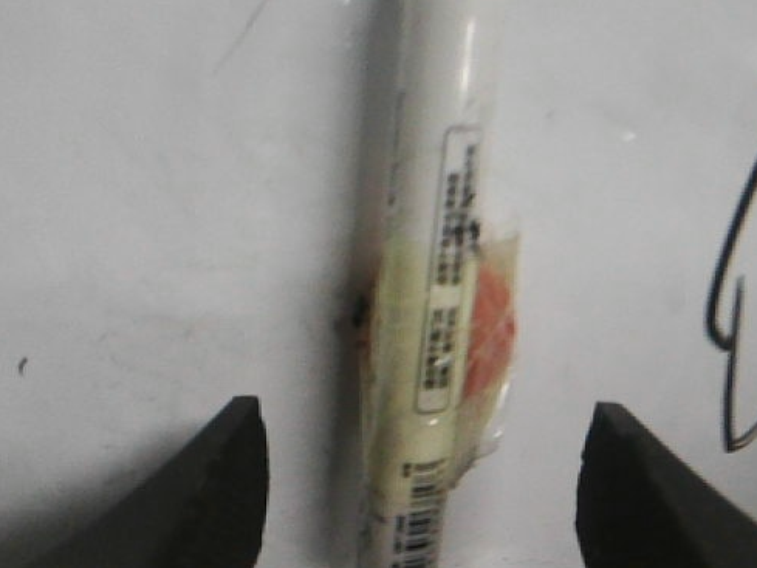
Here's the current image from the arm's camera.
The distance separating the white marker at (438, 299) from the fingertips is 2.4 cm.
